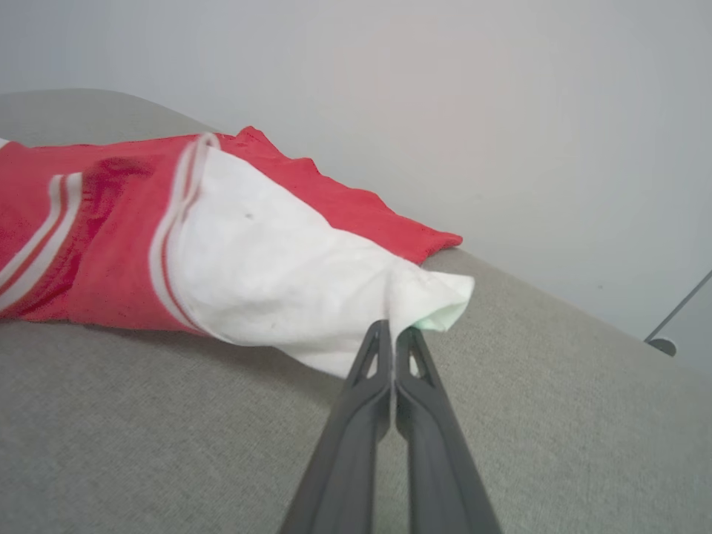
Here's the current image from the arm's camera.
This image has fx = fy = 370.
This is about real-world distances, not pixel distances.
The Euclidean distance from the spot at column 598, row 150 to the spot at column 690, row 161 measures 10.2cm.
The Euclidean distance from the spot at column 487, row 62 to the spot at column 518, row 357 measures 39.4cm.
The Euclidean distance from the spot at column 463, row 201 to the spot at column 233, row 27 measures 48.9cm.
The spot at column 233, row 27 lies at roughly 63.8cm from the camera.
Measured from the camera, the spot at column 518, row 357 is 27.8cm away.
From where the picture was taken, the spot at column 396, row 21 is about 50.5cm away.
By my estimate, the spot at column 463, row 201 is 56.6cm from the camera.
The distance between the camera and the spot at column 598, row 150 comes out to 44.4cm.
